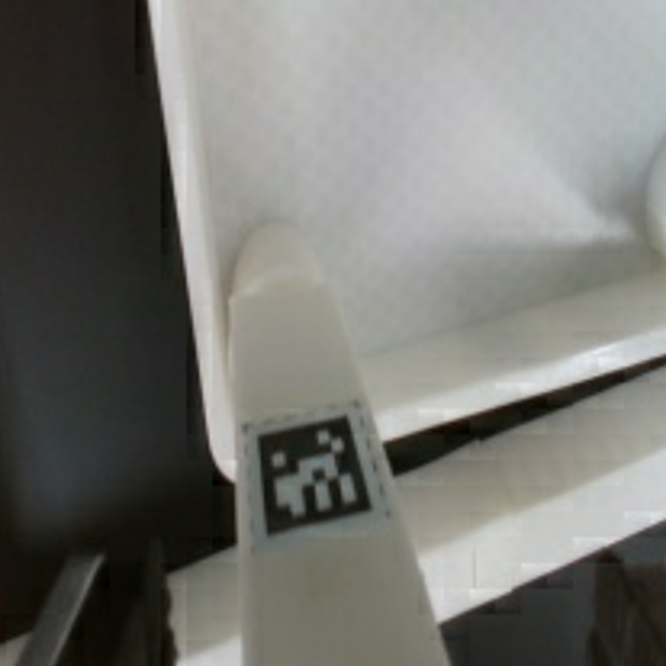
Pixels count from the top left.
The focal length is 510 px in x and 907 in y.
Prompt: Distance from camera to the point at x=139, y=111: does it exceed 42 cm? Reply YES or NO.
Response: NO.

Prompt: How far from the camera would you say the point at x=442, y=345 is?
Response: ~19.6 cm.

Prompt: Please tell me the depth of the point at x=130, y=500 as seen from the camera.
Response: ~19.8 cm.

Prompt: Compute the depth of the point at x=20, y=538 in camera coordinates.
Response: ~19.4 cm.

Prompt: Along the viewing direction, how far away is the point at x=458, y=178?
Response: ~18.6 cm.

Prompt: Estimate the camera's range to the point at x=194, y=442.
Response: ~19.7 cm.

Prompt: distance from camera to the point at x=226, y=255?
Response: ~17.9 cm.

